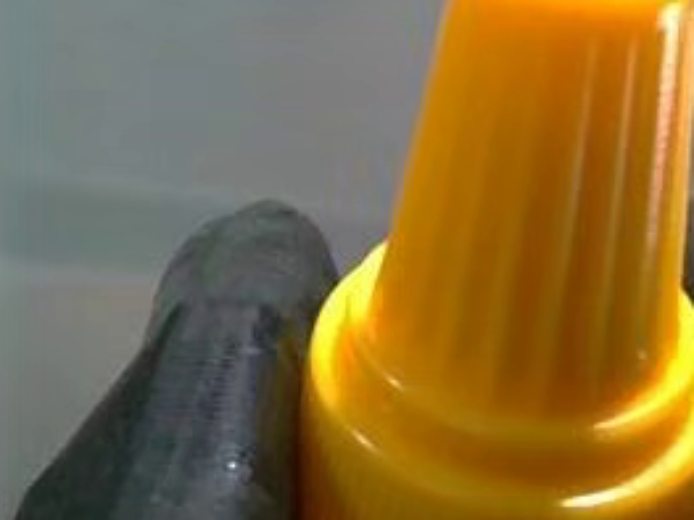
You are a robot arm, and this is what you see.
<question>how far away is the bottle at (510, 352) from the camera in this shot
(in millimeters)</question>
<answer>64 millimeters.</answer>
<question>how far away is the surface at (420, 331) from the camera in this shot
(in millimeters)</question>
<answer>66 millimeters.</answer>
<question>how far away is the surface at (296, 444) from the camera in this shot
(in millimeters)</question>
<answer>72 millimeters.</answer>
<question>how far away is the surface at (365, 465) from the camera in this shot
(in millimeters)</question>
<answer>69 millimeters.</answer>
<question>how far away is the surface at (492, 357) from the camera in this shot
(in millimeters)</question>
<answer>64 millimeters.</answer>
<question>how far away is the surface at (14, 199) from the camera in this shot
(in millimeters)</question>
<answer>479 millimeters.</answer>
